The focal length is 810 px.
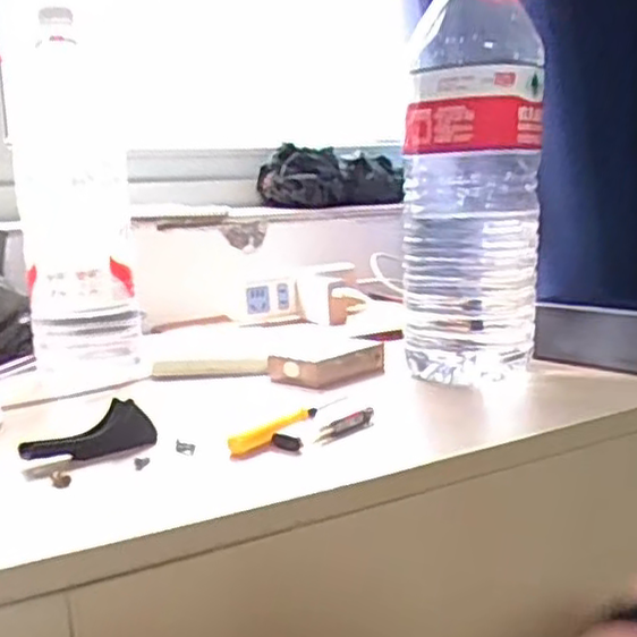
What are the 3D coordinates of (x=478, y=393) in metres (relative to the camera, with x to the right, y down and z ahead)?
(0.122, 0.058, 0.619)

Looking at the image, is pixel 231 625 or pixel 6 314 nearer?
pixel 231 625

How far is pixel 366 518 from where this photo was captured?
1.444ft

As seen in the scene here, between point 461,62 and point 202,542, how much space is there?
0.394 metres

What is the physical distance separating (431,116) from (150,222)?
42.8cm

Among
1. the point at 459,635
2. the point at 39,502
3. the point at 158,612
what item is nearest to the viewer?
the point at 158,612

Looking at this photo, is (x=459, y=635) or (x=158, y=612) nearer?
(x=158, y=612)

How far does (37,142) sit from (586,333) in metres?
0.476

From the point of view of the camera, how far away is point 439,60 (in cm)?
60.7

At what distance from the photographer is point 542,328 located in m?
0.692

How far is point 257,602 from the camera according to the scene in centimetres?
41.2

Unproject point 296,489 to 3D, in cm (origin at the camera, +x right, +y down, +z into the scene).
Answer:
(-1.3, 10.4, 48.4)

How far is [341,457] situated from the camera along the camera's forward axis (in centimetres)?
49.7

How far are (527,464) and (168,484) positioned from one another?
0.218 meters

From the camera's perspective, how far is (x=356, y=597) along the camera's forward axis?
17.66 inches

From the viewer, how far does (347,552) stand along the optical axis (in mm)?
438

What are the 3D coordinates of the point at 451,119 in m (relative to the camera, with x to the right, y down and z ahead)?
(0.095, -0.142, 0.596)

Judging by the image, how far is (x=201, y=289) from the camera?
956 mm

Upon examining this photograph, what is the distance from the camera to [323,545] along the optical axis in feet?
1.400

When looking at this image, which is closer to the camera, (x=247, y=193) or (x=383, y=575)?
(x=383, y=575)

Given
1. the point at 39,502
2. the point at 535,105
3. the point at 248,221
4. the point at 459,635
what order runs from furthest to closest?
the point at 248,221 > the point at 535,105 > the point at 459,635 > the point at 39,502

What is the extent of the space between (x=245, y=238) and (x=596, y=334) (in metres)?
0.459

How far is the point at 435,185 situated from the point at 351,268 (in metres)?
0.347
